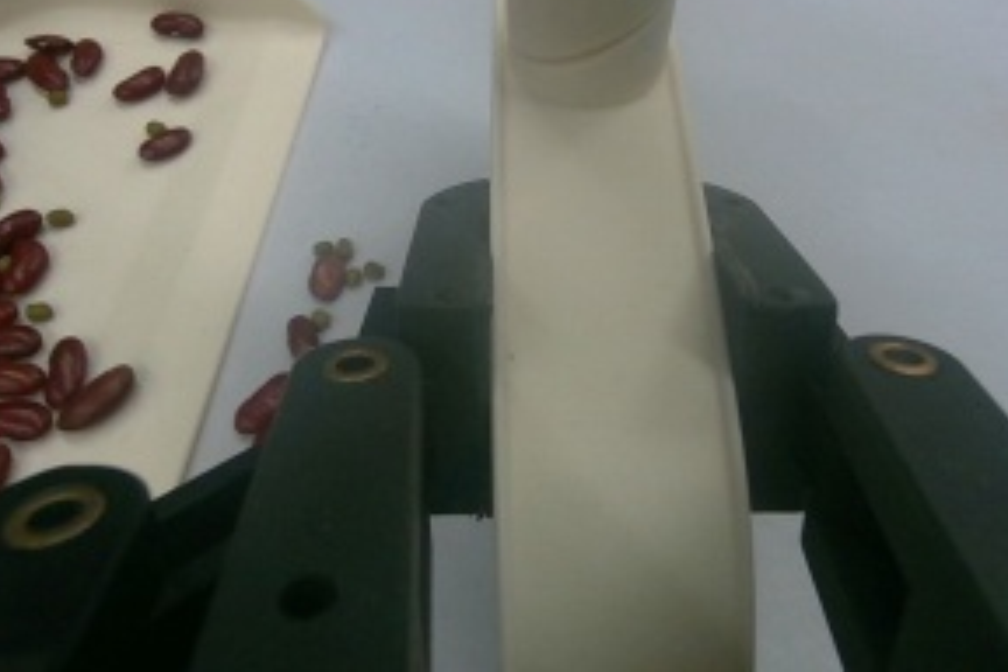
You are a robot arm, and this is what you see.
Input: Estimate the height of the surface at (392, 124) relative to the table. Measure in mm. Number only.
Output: 0
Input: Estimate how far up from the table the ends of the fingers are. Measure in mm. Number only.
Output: 66
